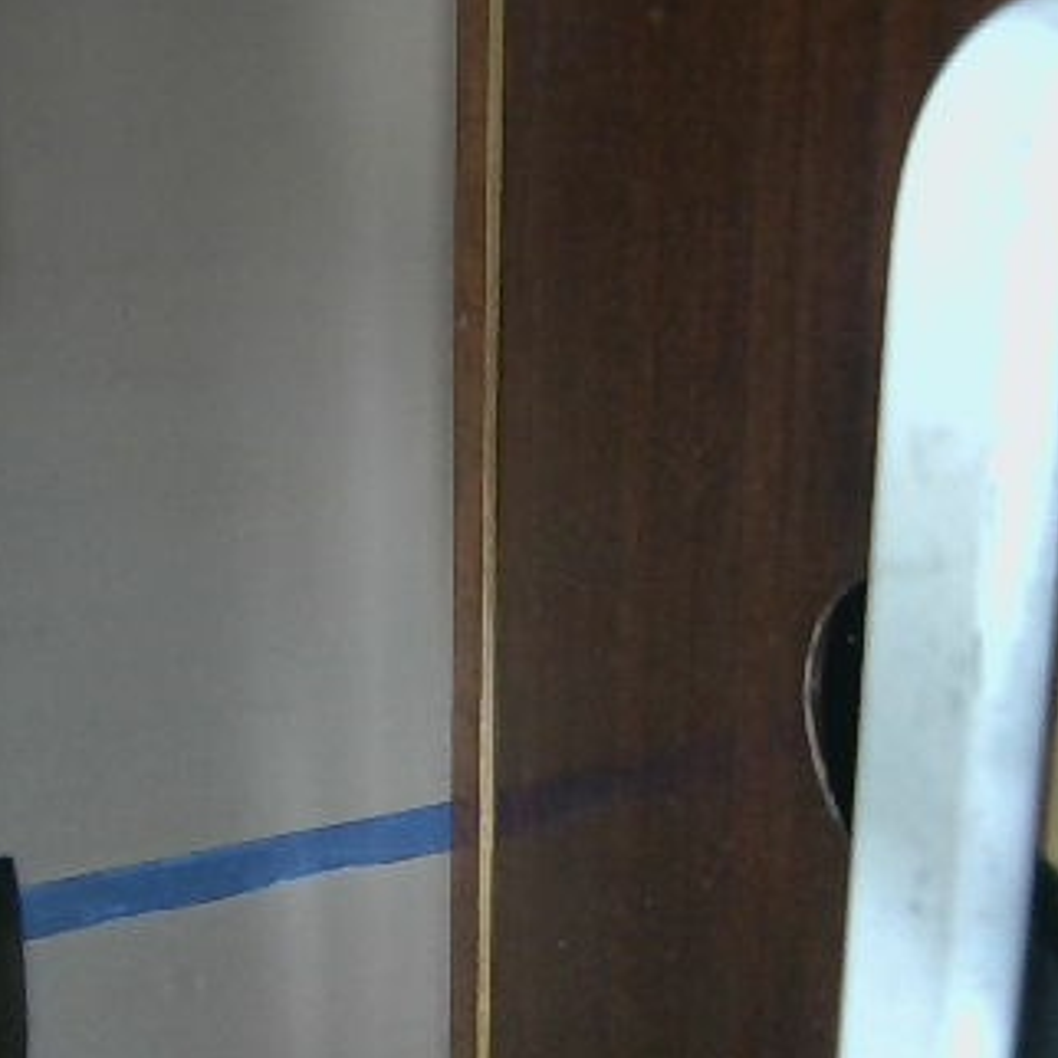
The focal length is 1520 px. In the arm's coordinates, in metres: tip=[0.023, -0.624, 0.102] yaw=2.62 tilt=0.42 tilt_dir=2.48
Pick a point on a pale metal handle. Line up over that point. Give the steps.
Pale metal handle: at (1030, 110)
Going straight down, the gripper lands at: (177, 584)
Error right in the picture ~ 0.018 m
Error up in the picture ~ 0.081 m
Picture right, in the arm's axes = (cos(yaw), sin(yaw)) = (cos(2.62), sin(2.62)) = (-0.867, 0.498)
Picture up, in the arm's axes = (-sin(yaw), cos(yaw)) = (-0.498, -0.867)
Move = error right * picture right + error up * picture up = 0.018 * (-0.867, 0.498) + 0.081 * (-0.498, -0.867) = (-0.056, -0.061) m
Goal = tip + move = (0.023, -0.624) + (-0.056, -0.061) = (-0.033, -0.685) m
Length of the move = sqrt((-0.056)**2 + (-0.061)**2) = 0.083 m
Lined up to begin with (within 0.02 m)? 0.083 >= 0.02, so no
